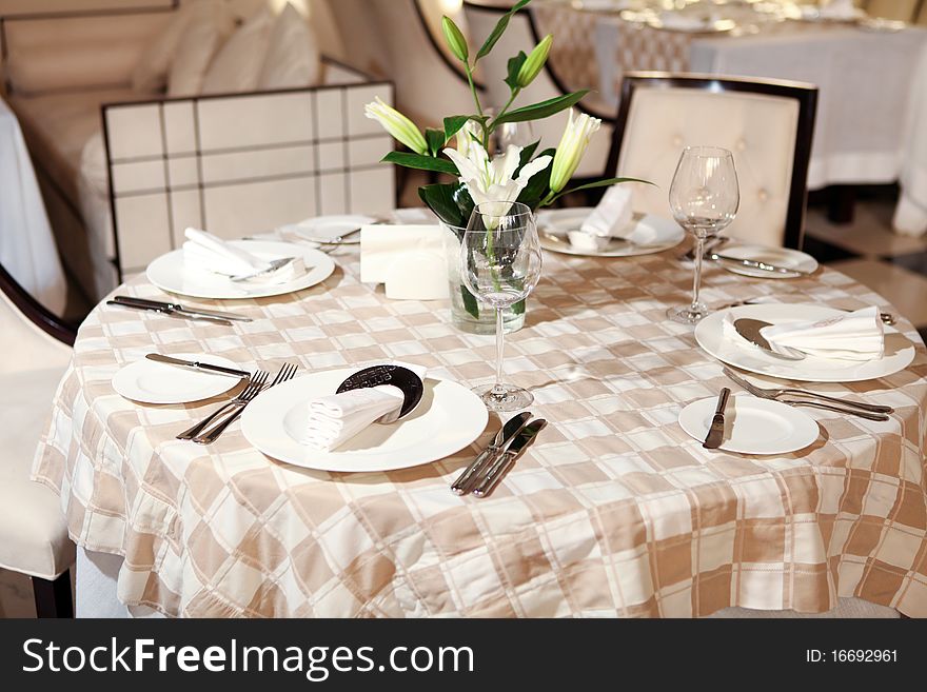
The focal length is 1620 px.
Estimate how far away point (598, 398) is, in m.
1.878
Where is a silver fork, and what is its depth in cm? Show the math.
Location: (806, 393)
Endpoints: (724, 372), (892, 412)
Span in pixels = √((892 − 724)² + (412 − 372)²) = 173 px
Real span ≈ 20.1 cm
Distance = focal length × real span ÷ span in pixels = 1620 × 20.1 ÷ 173 = 188.2 cm
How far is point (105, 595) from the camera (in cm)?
206.5
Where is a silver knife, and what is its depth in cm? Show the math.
Location: (178, 309)
Endpoints: (109, 301), (252, 320)
Span in pixels = √((252 − 109)² + (320 − 301)²) = 144 px
Real span ≈ 18.9 cm
Distance = focal length × real span ÷ span in pixels = 1620 × 18.9 ÷ 144 = 212.6 cm
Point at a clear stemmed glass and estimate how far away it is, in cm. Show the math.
Location: (500, 278)
Endpoints: (500, 202), (503, 409)
Span in pixels = √((503 − 500)² + (409 − 202)²) = 207 px
Real span ≈ 22.9 cm
Distance = focal length × real span ÷ span in pixels = 1620 × 22.9 ÷ 207 = 179.2 cm
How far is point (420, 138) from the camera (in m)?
2.066
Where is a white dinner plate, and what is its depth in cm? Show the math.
Location: (372, 443)
Endpoints: (241, 424), (484, 427)
Span in pixels = √((484 − 241)² + (427 − 424)²) = 243 px
Real span ≈ 26.4 cm
Distance = focal length × real span ÷ span in pixels = 1620 × 26.4 ÷ 243 = 176.0 cm
